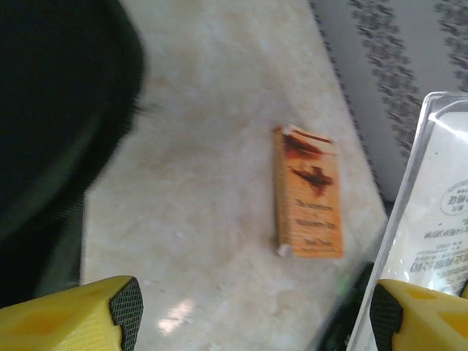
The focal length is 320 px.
Q1. Would a stick that only spans the distance from the camera to the pack be long enough to touch the orange book from the camera?
A1. no

Q2. Were the two exactly the same model, which would appear tinier in this gripper's view, the orange book or the pack?
A2. the orange book

